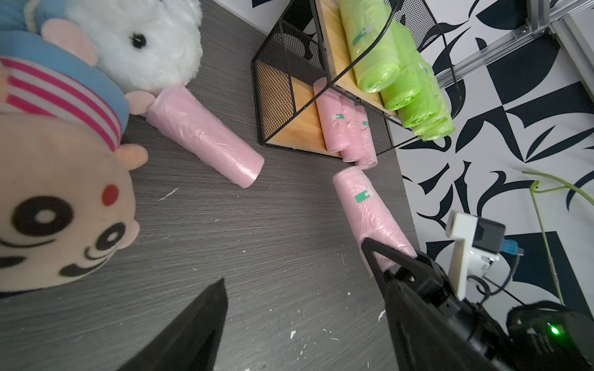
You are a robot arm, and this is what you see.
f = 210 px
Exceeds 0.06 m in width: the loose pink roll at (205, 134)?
No
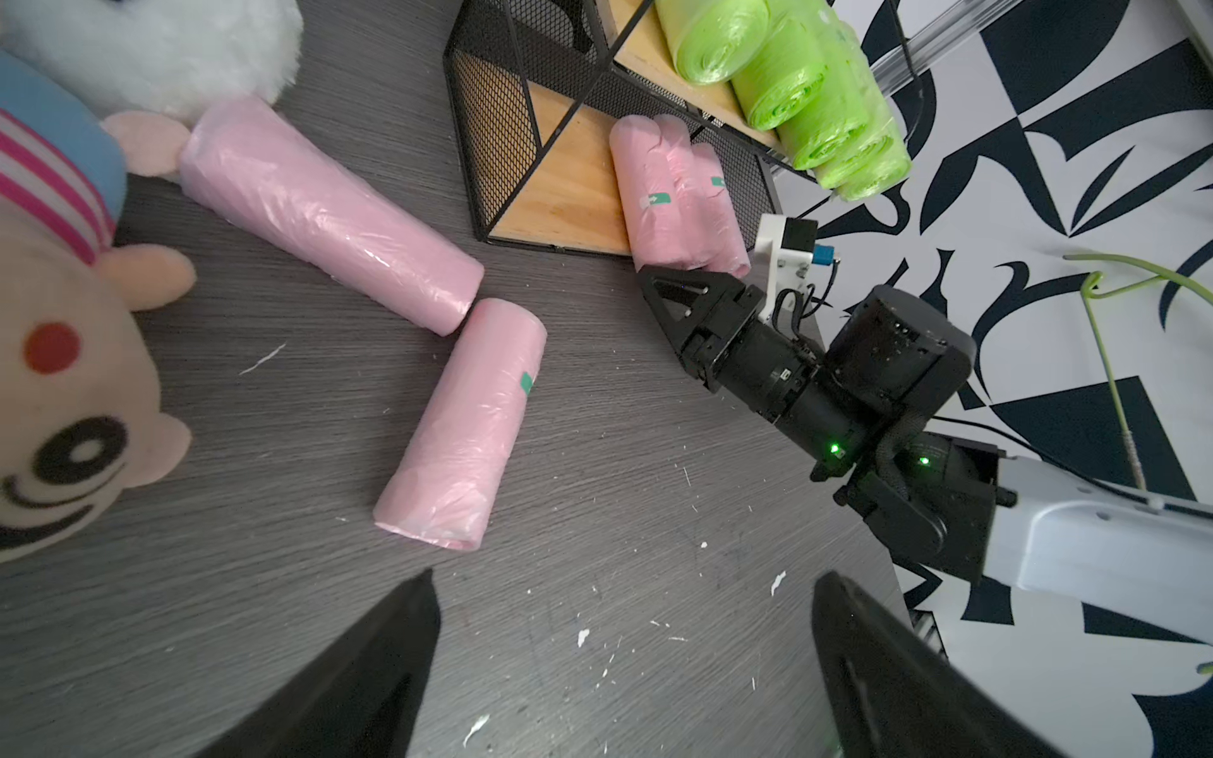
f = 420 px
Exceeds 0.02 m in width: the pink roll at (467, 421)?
Yes
